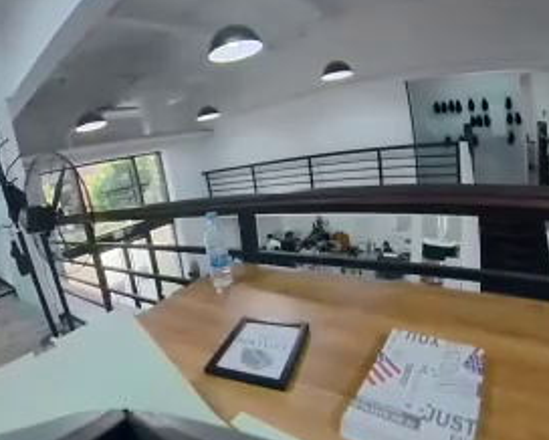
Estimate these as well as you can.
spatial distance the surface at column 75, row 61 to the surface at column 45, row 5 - 3.3 meters
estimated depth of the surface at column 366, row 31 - 5.7 meters
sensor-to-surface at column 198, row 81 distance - 6.6 meters
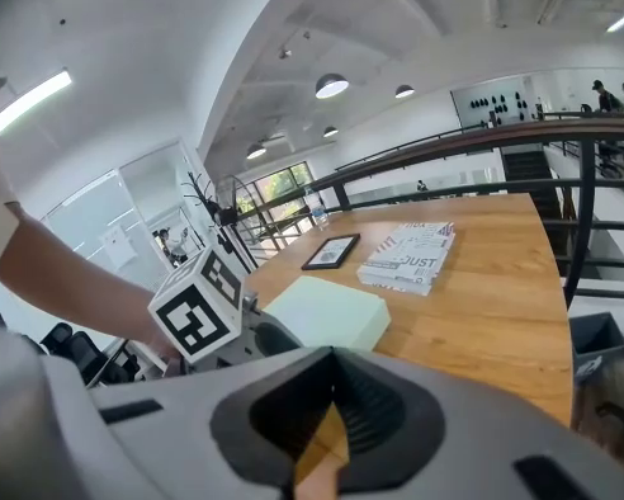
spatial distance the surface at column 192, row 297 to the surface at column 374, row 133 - 7.7 meters
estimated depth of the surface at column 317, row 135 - 6.0 meters
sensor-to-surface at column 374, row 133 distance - 6.1 meters
